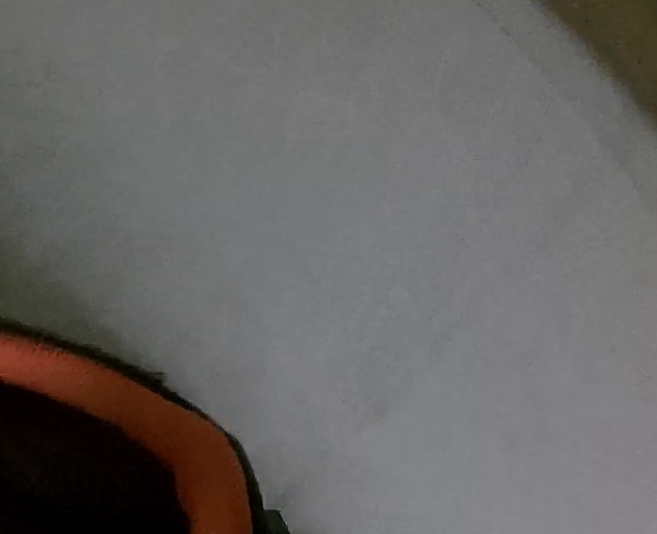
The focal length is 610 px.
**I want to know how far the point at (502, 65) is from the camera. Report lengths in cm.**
34.4 centimetres

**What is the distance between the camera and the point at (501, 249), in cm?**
29.1 centimetres

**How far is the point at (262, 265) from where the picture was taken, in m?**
0.247 metres

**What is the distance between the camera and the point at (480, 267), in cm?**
28.3 centimetres

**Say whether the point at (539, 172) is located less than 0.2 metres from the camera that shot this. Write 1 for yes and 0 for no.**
0

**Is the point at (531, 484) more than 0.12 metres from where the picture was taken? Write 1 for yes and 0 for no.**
1

